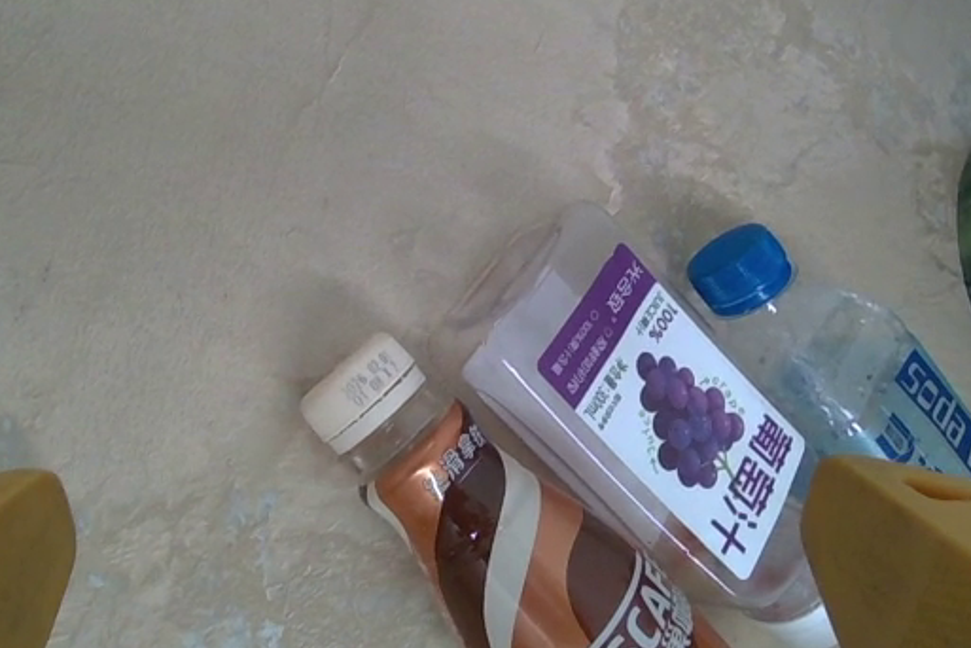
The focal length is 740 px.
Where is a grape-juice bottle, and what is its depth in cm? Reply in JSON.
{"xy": [568, 336], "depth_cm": 20.6}
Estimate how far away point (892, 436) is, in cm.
23.7
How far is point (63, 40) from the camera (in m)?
0.206
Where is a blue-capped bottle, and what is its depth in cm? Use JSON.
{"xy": [837, 362], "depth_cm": 24.3}
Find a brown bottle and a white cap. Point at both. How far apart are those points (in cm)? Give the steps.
Brown bottle: at (551, 601), depth ≈ 17.6 cm
White cap: at (362, 393), depth ≈ 18.7 cm
Offset across the image ≈ 6.7 cm
Depth offset = 18.7 - 17.6 = 1.1 cm
Straight-line distance = √(offset across the image² + depth offset²) = √(6.7² + 1.1²) = 6.8 cm
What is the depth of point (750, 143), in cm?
32.2
